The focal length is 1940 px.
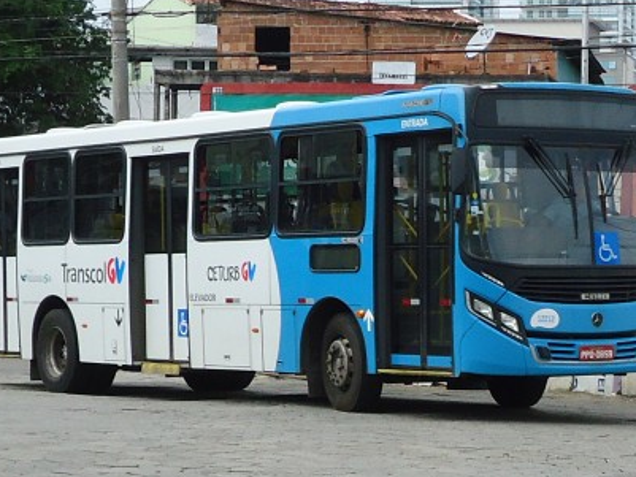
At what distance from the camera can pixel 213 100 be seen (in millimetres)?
44008

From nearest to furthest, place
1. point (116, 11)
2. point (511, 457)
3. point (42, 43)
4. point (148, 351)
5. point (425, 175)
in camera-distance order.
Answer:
point (511, 457)
point (425, 175)
point (148, 351)
point (116, 11)
point (42, 43)

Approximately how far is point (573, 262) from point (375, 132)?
233 centimetres

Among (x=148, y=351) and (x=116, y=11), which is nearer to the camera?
(x=148, y=351)

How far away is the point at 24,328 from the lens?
23.9 m

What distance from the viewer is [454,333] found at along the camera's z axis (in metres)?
17.5

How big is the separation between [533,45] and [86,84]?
14.2m

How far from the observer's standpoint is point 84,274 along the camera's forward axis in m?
22.8

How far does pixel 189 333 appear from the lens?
69.2 feet

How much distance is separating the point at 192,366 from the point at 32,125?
113 ft

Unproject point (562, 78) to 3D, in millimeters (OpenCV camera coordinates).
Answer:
(8304, -5445, 66103)

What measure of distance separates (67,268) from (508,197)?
7326 millimetres

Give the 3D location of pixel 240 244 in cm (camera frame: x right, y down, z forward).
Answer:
(-81, 7, 2030)

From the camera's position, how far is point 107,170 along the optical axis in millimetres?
22615

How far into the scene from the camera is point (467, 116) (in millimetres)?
17489

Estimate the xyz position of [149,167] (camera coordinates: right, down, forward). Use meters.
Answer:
(-1.90, -0.81, 21.91)

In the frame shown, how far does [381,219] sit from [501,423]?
2.23 m

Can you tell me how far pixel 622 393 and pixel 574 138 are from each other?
5.25 m

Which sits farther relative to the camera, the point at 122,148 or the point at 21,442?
the point at 122,148

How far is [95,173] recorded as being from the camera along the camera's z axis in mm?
22833

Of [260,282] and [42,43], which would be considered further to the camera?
[42,43]

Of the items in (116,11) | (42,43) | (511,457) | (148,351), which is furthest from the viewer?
(42,43)

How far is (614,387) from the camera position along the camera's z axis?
22.4 meters
